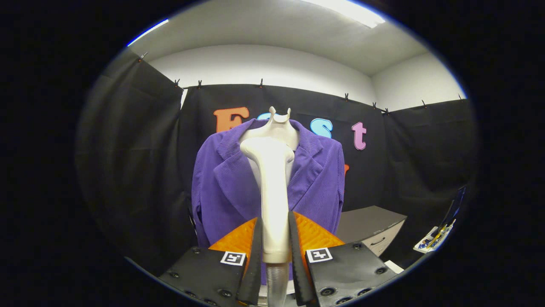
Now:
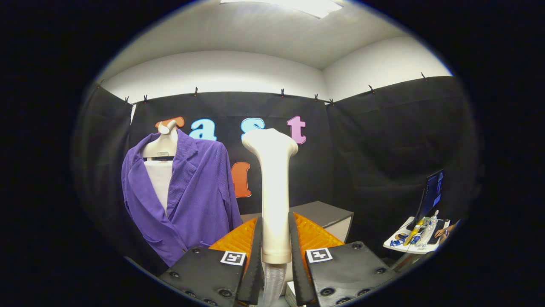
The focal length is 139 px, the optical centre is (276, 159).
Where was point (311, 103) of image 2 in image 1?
[371, 111]
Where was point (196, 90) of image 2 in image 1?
[262, 82]
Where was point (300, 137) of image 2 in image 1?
[361, 143]
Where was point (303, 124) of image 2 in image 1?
[364, 131]
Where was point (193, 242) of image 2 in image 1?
hidden
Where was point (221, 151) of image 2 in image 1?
[341, 152]
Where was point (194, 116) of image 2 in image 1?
[260, 109]
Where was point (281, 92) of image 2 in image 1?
[345, 96]
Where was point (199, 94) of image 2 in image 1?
[265, 87]
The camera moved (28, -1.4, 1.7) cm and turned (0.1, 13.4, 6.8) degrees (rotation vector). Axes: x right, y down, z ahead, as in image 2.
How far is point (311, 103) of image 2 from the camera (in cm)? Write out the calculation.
Same point in image 1: (371, 111)
Lens distortion: too large to triangulate
Depth by eye ~ 138.9 cm
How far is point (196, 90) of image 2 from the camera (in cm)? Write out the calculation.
Same point in image 1: (262, 82)
Lens distortion: too large to triangulate
Depth by eye ~ 100.1 cm
